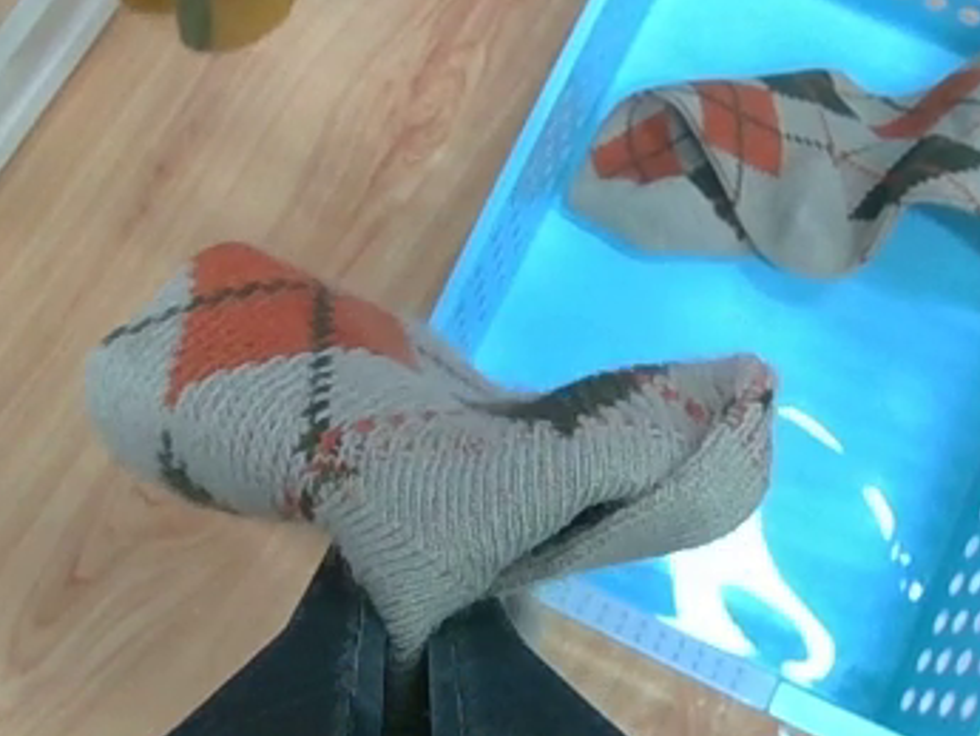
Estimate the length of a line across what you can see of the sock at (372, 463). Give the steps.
Actual size ≈ 6.8 cm
Edges: (89, 401), (713, 538)
Size in pixels = √((713 − 89)² + (538 − 401)²) = 639 px
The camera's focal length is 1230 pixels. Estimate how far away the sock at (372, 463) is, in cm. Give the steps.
Depth = focal length × actual size ÷ size in pixels = 1230 × 6.8 ÷ 639 = 13.1 cm
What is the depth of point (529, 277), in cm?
48.2
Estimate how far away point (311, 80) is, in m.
0.51
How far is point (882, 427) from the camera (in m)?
0.46
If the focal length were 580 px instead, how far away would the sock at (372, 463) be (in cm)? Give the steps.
Depth = focal length × actual size ÷ size in pixels = 580 × 6.8 ÷ 639 = 6.2 cm
